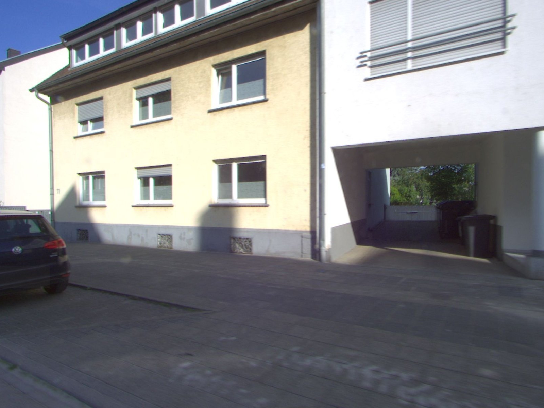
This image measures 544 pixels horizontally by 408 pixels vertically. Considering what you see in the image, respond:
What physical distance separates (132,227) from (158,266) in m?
4.99

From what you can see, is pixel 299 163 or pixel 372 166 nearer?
pixel 299 163

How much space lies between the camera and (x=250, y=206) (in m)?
9.40

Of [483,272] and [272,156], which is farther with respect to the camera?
[272,156]

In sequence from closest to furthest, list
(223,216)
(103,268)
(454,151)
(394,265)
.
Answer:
(394,265), (103,268), (223,216), (454,151)

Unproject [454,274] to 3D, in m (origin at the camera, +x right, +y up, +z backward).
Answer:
(3.55, -1.31, -6.27)

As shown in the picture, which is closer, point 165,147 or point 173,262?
point 173,262

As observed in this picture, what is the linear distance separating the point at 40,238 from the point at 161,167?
641cm

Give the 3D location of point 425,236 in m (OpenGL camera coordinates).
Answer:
(6.47, -1.32, -13.66)

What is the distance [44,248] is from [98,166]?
8951mm

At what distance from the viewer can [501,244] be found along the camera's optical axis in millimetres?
7735

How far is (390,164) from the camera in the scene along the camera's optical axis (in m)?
12.0

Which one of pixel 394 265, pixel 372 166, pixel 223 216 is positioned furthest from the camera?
pixel 372 166

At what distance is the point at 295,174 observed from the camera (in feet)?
28.3

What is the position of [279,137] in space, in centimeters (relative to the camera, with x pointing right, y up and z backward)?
(20, 169, -886)

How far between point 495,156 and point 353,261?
469cm

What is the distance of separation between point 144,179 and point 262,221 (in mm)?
6507

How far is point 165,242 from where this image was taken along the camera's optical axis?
11680 millimetres

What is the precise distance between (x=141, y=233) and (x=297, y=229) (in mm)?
6280

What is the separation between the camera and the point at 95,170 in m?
13.7

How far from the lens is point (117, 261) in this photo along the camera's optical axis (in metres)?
8.82

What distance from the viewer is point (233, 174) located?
391 inches

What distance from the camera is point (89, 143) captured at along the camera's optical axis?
45.4ft
